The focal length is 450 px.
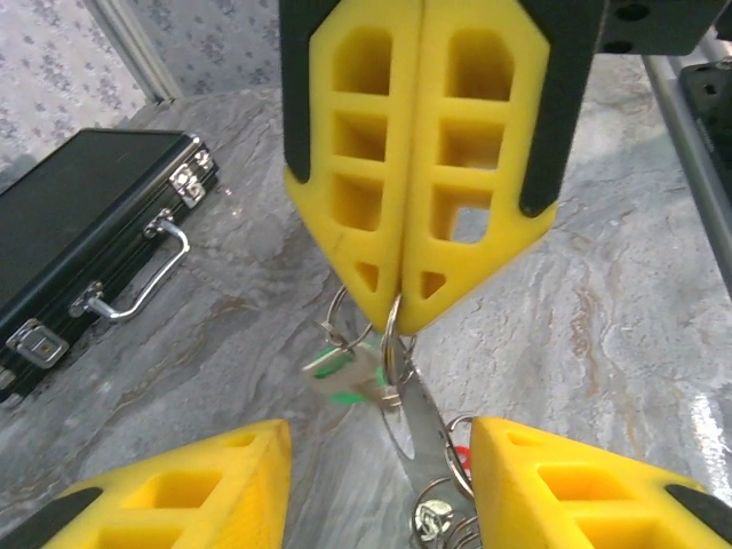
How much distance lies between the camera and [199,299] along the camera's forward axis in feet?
1.278

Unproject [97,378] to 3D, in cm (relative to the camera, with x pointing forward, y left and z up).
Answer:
(36.0, 22.2, -8.3)

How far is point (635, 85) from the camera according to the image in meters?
0.425

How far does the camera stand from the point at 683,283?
28.2 centimetres

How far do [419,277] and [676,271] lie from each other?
278mm

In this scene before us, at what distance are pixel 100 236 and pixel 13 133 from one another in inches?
12.55

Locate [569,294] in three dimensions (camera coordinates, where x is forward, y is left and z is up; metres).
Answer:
(0.298, -0.132, -0.013)

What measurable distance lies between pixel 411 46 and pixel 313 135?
0.023 m

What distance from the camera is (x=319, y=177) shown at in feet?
0.275

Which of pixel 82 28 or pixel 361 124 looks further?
pixel 82 28

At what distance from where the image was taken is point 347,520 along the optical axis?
0.243 meters

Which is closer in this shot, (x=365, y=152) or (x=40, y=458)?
(x=365, y=152)

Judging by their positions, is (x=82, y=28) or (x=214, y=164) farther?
(x=82, y=28)

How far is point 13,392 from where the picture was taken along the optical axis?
350 millimetres

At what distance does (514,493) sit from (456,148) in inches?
2.28

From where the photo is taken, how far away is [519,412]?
25.7 centimetres

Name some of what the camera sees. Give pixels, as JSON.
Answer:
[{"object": "thin silvery wire keyring", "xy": [386, 343]}]

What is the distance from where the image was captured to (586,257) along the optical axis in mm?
313
